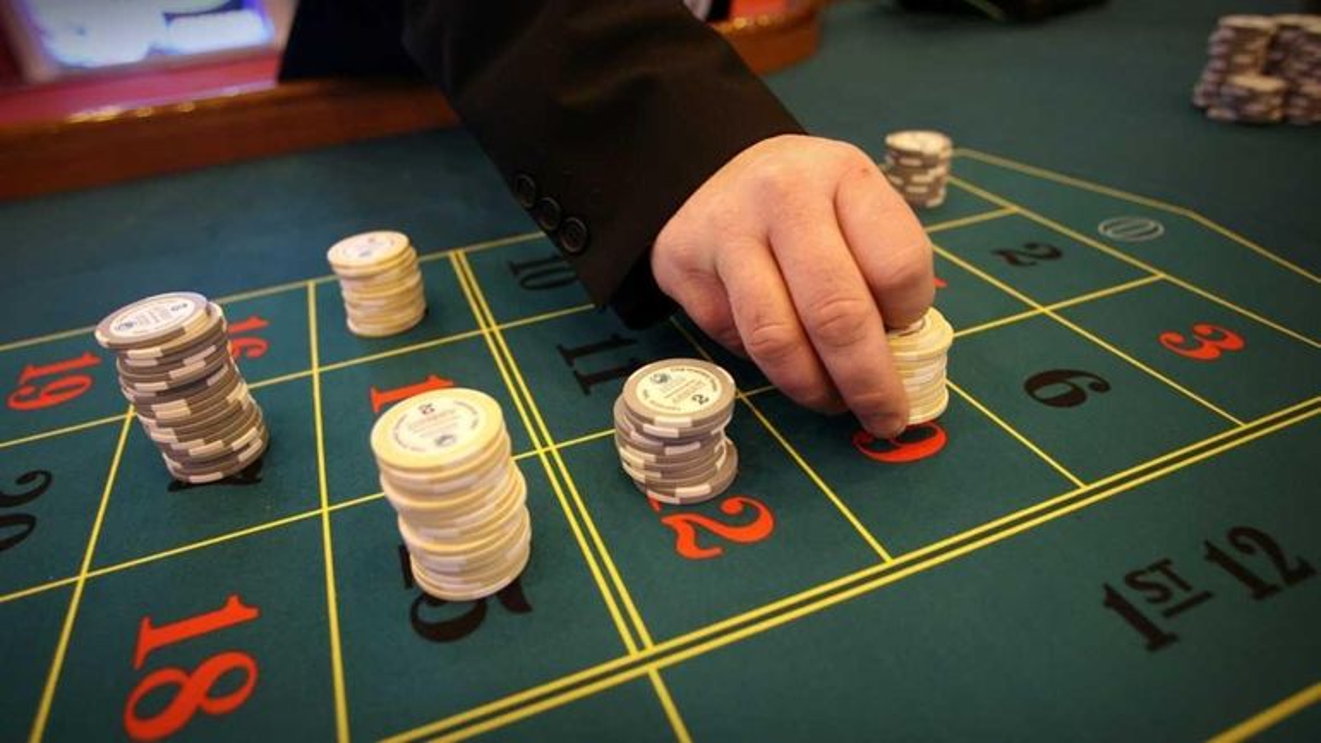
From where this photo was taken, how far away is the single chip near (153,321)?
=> 31.5 cm
